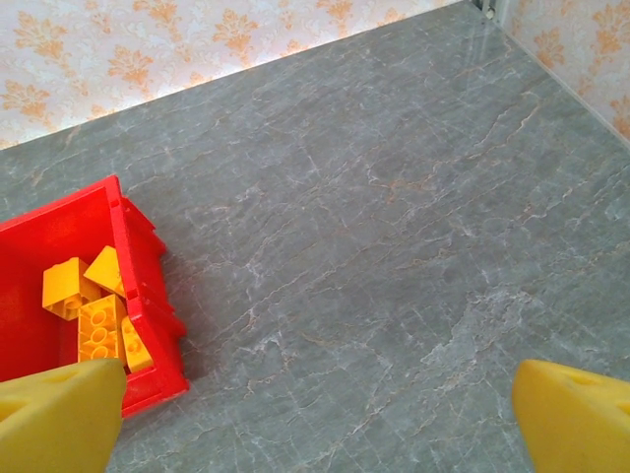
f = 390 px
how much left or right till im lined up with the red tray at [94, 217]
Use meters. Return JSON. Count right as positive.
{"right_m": -0.194}
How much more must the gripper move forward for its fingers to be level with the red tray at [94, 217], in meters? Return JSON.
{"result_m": 0.235}
